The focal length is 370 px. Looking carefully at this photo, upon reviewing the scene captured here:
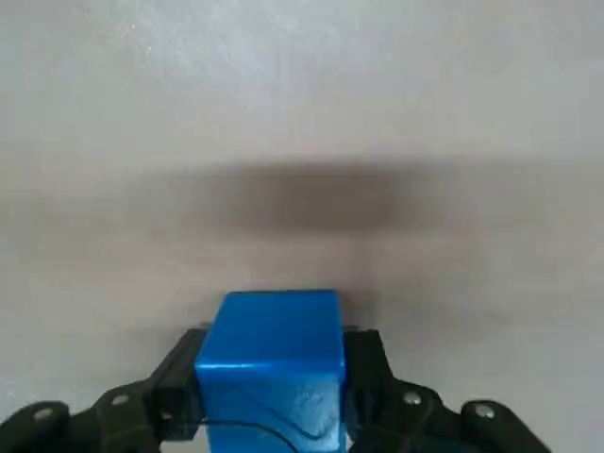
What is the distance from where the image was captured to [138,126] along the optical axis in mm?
142

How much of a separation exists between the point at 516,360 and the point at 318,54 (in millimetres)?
163

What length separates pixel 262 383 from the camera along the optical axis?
0.374 ft

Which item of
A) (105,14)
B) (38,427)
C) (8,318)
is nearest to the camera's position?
(38,427)

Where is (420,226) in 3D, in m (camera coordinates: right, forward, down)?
(0.048, 0.152, -0.001)

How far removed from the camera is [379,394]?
0.345 feet

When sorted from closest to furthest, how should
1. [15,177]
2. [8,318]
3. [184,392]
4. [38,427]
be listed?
[38,427], [184,392], [15,177], [8,318]

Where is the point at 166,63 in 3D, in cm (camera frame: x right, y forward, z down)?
(-5.1, 13.5, -6.2)

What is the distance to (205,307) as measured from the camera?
16.7 centimetres

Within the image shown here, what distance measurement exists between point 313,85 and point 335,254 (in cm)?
6.9

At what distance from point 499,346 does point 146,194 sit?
17.3 cm

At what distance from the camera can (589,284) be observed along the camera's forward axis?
0.159 meters

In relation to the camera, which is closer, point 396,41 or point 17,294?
point 396,41

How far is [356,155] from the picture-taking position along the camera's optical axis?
0.144m

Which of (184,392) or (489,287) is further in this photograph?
(489,287)

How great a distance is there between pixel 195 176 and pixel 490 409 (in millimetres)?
127

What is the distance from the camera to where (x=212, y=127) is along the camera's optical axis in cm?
14.2

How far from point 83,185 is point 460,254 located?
161 millimetres

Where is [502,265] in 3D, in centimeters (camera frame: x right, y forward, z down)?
(8.5, 15.7, 1.5)

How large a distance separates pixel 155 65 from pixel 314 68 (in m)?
0.059

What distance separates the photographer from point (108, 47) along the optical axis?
13.4 cm

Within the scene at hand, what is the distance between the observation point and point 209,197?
0.494 feet
